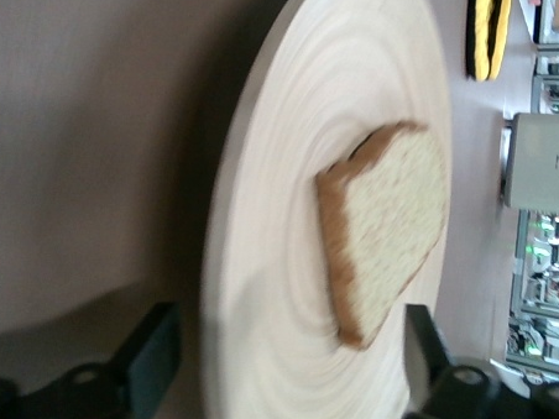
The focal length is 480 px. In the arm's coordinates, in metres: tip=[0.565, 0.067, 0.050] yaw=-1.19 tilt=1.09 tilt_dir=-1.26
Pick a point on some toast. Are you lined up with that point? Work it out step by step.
Toast: pixel (386, 216)
Where the gripper would land if lowered vertically: (238, 326)
Offset right in the image ≈ 0.151 m
Offset up in the image ≈ 0.004 m
Image right, in the arm's axes = (cos(yaw), sin(yaw)) = (cos(-1.19), sin(-1.19)) = (0.372, -0.928)
Image up, in the arm's axes = (-sin(yaw), cos(yaw)) = (0.928, 0.372)
Move = offset right * image right + offset up * image up = 0.151 * (0.372, -0.928) + 0.004 * (0.928, 0.372) = (0.060, -0.139) m
Target = tip + move = (0.565, 0.067) + (0.060, -0.139) = (0.625, -0.072) m
Length of the move = sqrt(0.060^2 + (-0.139)^2) = 0.151 m
Lined up (within 0.02 m)? 0.151 >= 0.02, so no
